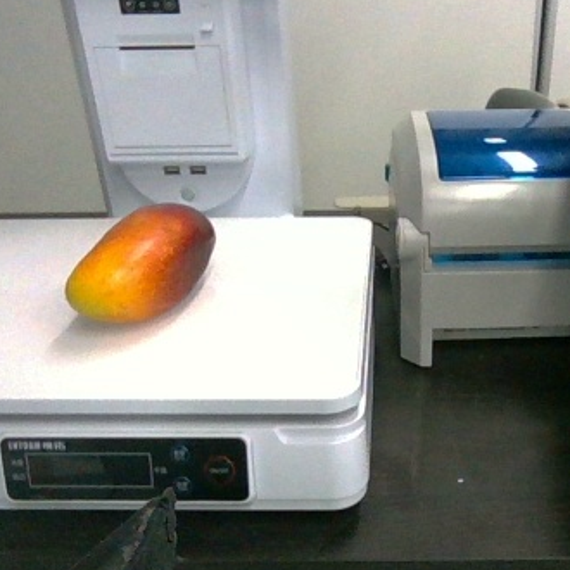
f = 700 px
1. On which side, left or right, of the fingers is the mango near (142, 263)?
left
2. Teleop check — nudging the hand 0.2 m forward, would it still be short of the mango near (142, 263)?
yes
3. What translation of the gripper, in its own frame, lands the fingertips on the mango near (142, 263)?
left 0.157 m; down 0.086 m; forward 0.301 m
